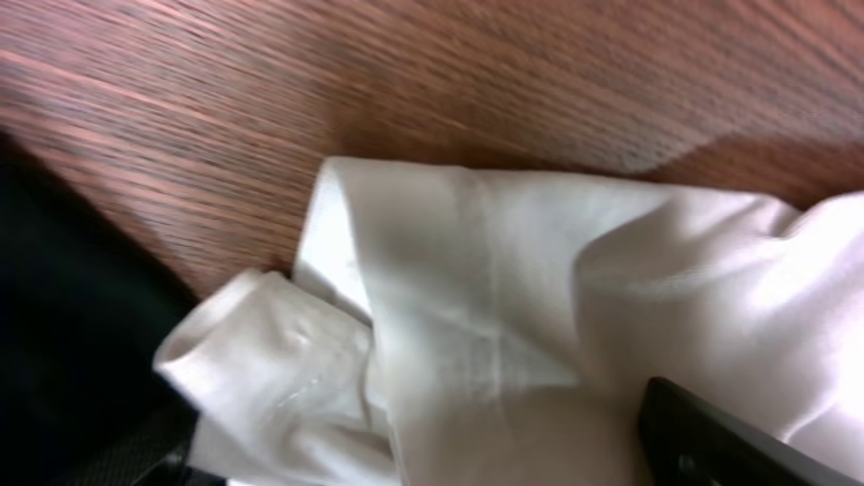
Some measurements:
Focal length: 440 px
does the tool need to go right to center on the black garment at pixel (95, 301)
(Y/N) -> N
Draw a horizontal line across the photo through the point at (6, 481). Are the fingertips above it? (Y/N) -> Y.
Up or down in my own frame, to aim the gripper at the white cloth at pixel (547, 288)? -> To aim directly at the white cloth at pixel (547, 288), the end effector must shift, in its own frame, up.
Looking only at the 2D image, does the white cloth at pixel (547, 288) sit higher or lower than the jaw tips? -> In the 2D image, the white cloth at pixel (547, 288) appears higher than the jaw tips.
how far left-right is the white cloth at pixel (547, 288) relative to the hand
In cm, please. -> 2.5cm right to line up with the white cloth at pixel (547, 288).
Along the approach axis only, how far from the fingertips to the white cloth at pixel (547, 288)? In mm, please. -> Approximately 7mm.
